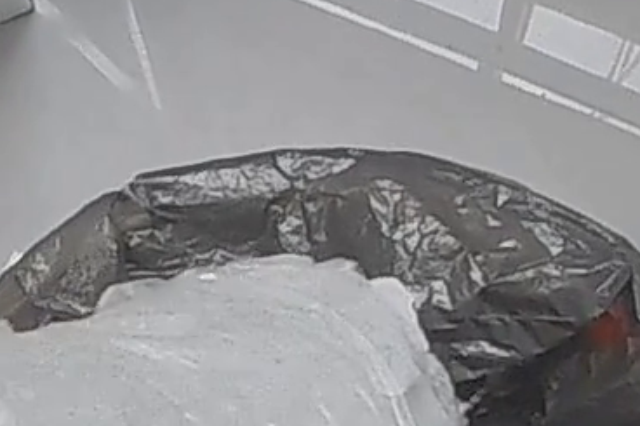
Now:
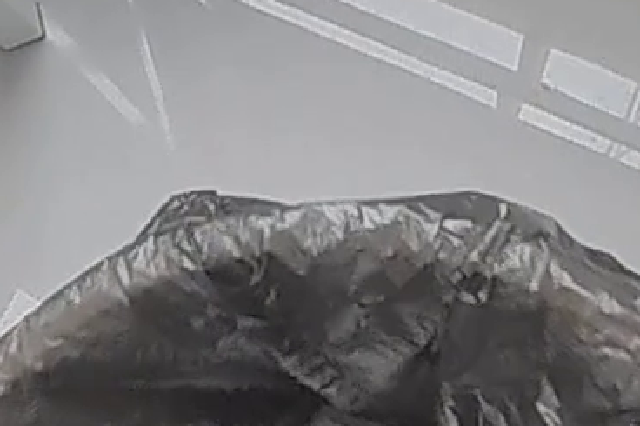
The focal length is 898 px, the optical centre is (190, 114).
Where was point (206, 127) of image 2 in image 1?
[192, 91]
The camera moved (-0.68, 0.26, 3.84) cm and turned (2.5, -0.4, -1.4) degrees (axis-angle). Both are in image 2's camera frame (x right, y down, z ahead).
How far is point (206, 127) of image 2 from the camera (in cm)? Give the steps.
Match in image 1: (192, 91)
Lens distortion: small
Corrected for the turn = (192, 91) rotated by (-2.5, 0.4, 1.4) degrees = (198, 130)
Shift in x = 198 − 206 = -8 px, too small to triangulate
Estimated depth ≈ 49.2 cm
